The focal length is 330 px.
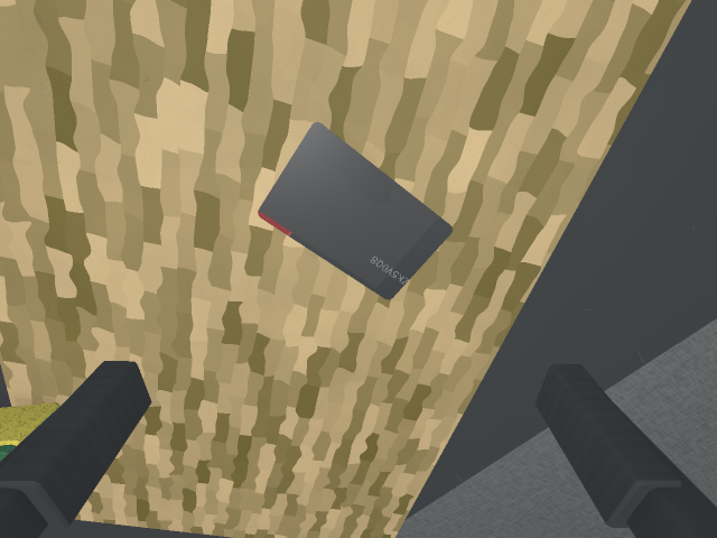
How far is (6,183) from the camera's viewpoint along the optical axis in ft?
0.511

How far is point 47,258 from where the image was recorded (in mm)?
173

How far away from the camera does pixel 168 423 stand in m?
0.227

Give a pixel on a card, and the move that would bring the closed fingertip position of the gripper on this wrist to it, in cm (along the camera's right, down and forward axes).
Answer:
(353, 214), offset (0.1, -5.6, 8.3)

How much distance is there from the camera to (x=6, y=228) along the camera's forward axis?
0.542ft

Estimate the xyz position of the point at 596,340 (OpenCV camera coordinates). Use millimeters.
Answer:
(148, 44, 204)

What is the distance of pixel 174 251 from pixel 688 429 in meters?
1.957

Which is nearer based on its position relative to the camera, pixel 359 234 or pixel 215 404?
pixel 359 234

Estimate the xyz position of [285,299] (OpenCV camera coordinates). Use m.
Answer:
(-0.042, 0.017, 0.186)

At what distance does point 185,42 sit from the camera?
0.437 feet

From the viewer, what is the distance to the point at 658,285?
188 mm

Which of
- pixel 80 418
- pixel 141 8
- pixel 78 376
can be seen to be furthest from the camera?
pixel 78 376

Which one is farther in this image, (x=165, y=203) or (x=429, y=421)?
(x=429, y=421)

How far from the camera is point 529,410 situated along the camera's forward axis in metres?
0.230

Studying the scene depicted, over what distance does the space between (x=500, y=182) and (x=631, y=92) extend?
2.51 inches

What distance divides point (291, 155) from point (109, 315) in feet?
0.465

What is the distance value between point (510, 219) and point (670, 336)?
13.9 centimetres

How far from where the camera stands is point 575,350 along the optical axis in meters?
0.207
